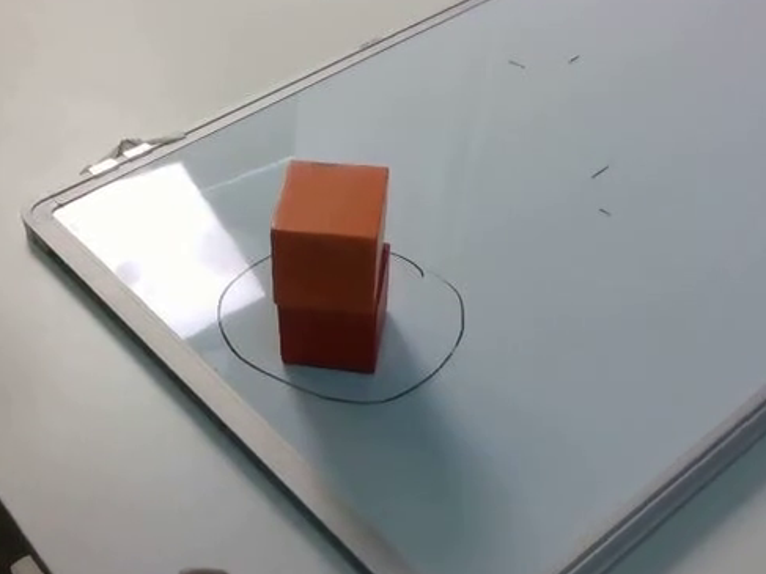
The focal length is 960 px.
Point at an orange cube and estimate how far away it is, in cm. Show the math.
Pixel: (329, 227)
Edge pixels: (323, 309), (332, 163)
Size in the image = sqrt((332 - 323)^2 + (309 - 163)^2) = 146 px
Real size: about 6.9 cm
Distance from the camera = focal length * real size / size in the image = 960 * 6.9 / 146 = 45.4 cm
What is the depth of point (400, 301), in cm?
53.8
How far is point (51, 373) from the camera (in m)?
0.52
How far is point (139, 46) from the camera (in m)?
0.74
